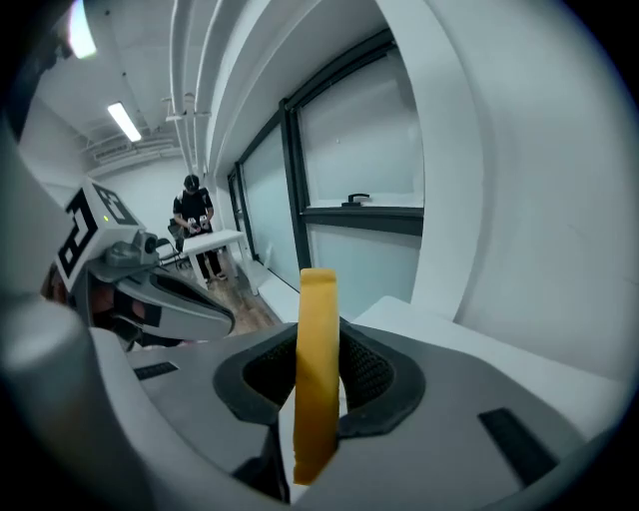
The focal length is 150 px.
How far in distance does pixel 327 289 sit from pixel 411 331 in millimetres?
271

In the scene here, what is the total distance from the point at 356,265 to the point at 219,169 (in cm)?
275.8

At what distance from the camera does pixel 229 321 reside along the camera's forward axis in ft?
0.39

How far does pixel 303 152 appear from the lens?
928mm

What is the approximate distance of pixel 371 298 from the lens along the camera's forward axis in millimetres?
879

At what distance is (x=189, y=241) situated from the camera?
1.46 m

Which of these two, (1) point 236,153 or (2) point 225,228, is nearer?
(1) point 236,153

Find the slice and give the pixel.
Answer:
(318, 360)

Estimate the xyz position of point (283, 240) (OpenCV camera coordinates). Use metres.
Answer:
(-0.401, -0.133, 1.548)

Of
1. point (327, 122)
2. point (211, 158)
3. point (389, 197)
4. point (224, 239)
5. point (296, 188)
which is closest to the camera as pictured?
point (389, 197)

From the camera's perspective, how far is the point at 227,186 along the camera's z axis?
107.87 inches

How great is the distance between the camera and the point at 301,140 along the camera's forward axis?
2.950 feet

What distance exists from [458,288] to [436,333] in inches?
3.93

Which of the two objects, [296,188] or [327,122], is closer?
[327,122]

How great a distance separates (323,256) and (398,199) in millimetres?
670

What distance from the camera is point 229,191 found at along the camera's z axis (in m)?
2.79

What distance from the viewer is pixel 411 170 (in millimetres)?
508

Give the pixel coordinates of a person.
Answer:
(192,225)

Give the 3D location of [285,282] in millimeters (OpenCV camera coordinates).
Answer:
(-444, 371, 1797)
